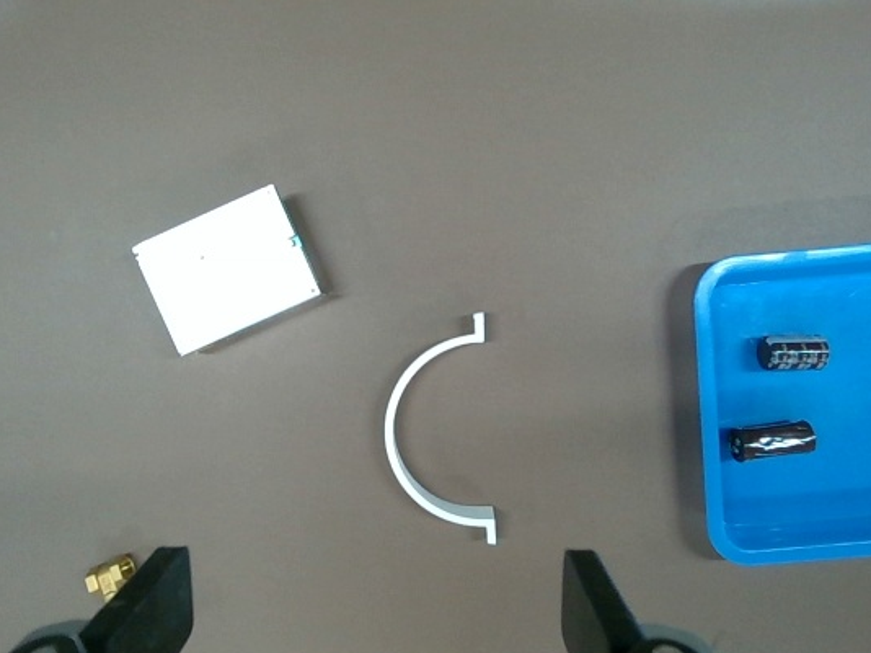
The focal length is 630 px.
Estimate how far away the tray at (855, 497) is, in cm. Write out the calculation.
Actual span ≈ 26.2 cm
Edges: (811, 250), (829, 558)
Span in the image = √((829 - 811)² + (558 - 250)²) = 309 px
Depth = focal length × actual span / span in the image = 630 × 26.2 / 309 = 53.4 cm
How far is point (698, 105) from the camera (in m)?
0.543
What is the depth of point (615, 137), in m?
0.546
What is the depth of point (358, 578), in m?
0.574
